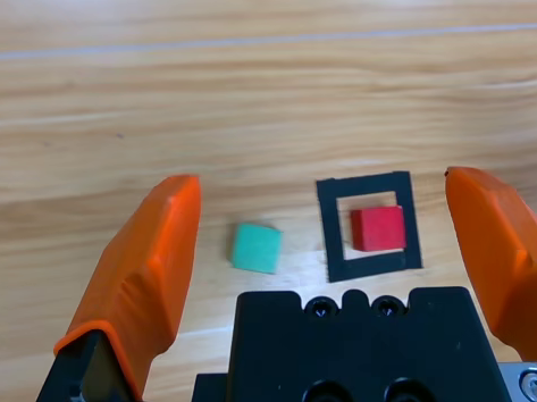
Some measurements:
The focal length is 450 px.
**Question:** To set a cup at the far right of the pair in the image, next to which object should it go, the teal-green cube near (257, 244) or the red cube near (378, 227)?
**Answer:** the red cube

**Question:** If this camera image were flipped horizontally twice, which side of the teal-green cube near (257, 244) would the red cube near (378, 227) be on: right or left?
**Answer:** right

